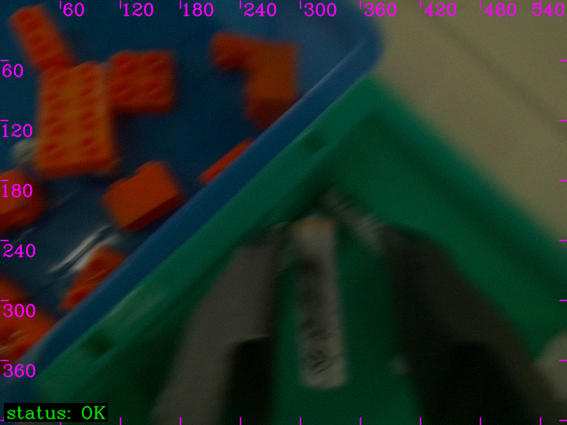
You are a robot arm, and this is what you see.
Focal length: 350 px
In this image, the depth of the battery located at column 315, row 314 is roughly 11.1 centimetres.
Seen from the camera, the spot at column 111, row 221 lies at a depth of 16.7 centimetres.
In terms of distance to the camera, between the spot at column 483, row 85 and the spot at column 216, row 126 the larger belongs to the spot at column 483, row 85.
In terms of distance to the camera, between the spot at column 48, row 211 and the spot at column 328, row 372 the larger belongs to the spot at column 48, row 211.
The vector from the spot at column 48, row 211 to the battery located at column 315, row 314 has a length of 13.8 centimetres.
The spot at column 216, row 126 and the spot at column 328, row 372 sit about 12.9 centimetres from each other.
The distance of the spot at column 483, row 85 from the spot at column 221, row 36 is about 16.0 centimetres.
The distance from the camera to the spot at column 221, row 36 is 17.2 centimetres.
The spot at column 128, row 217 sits 15.4 centimetres from the camera.
